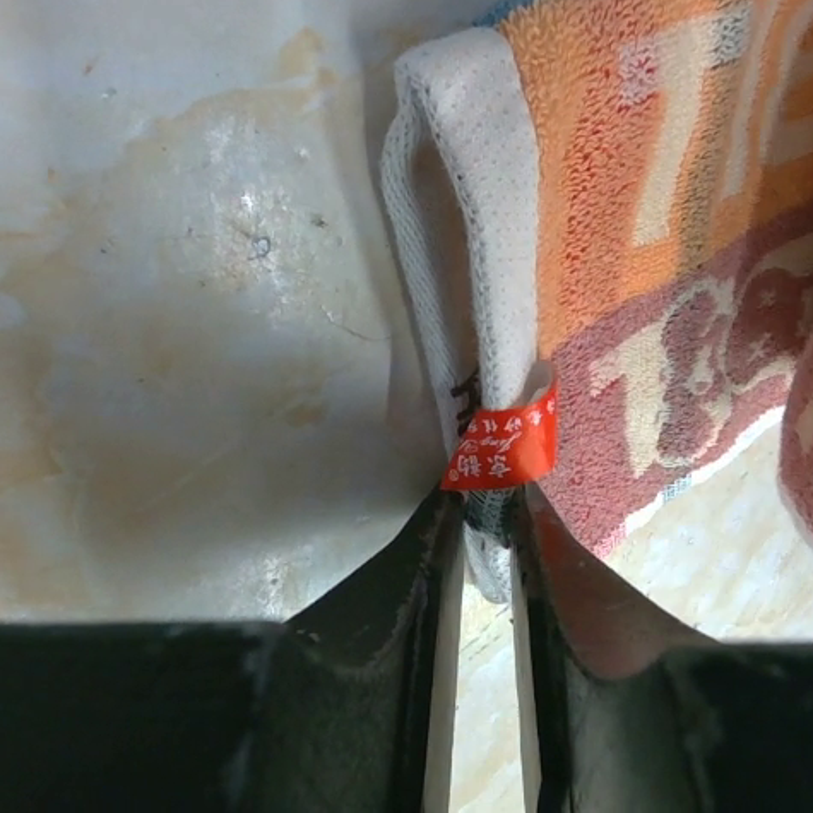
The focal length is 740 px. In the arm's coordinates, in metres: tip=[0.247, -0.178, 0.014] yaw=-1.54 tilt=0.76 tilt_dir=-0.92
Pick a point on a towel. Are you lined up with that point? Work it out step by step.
Towel: at (640, 141)
Going straight down, the gripper lands at: (465, 483)
Error right in the image ≈ 0.020 m
Error up in the image ≈ 0.068 m
Image right, in the arm's axes = (cos(yaw), sin(yaw)) = (cos(-1.54), sin(-1.54)) = (0.031, -1.000)
Image up, in the arm's axes = (-sin(yaw), cos(yaw)) = (1.000, 0.031)
Move = error right · image right + error up · image up = 0.020 · (0.031, -1.000) + 0.068 · (1.000, 0.031) = (0.069, -0.018) m
Goal = tip + move = (0.247, -0.178) + (0.069, -0.018) = (0.316, -0.196) m
Length of the move = √(0.069² + (-0.018)²) = 0.071 m
Lined up (within 0.02 m)? 0.071 ≥ 0.02, so no
